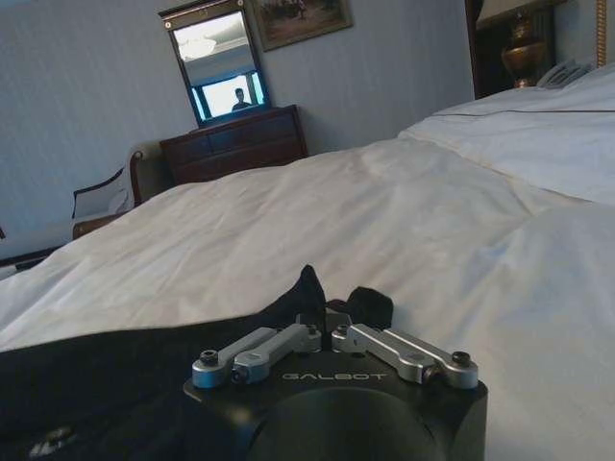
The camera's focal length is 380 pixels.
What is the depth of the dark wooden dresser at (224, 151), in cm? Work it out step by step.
Real size ~ 113.4 cm
Edges: (170, 167), (302, 129)
Size in pixels = sqrt((302 - 170)**2 + (167 - 129)**2) = 137 px
Distance from the camera = focal length * real size / size in pixels = 380 * 113.4 / 137 = 314.5 cm
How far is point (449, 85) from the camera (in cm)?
333.6
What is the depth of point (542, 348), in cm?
27.6
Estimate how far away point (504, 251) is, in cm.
39.5
